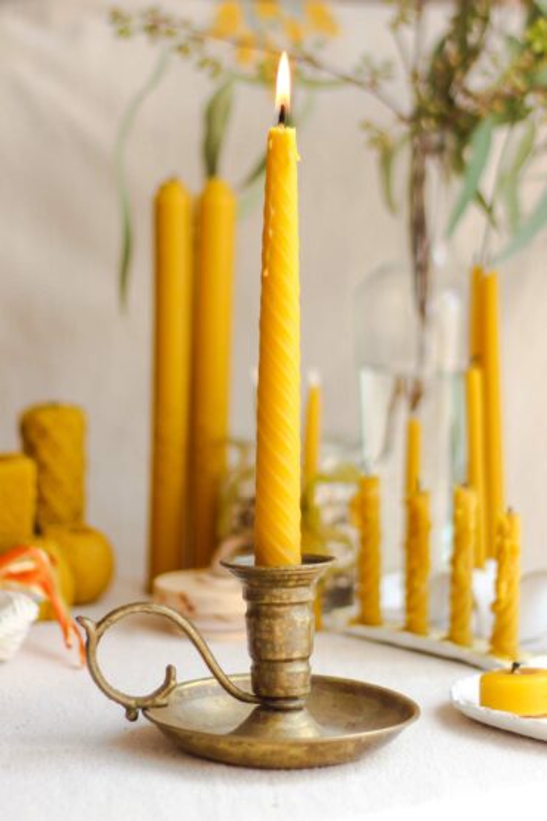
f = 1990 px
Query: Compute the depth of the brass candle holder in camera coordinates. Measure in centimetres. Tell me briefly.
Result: 92.3 cm.
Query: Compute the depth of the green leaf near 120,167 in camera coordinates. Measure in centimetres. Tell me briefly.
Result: 138.5 cm.
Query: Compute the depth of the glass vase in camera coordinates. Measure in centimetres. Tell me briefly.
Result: 134.5 cm.
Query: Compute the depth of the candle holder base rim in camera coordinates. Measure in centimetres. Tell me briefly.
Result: 92.0 cm.
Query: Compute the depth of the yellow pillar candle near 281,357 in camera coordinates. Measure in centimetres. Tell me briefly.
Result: 90.9 cm.
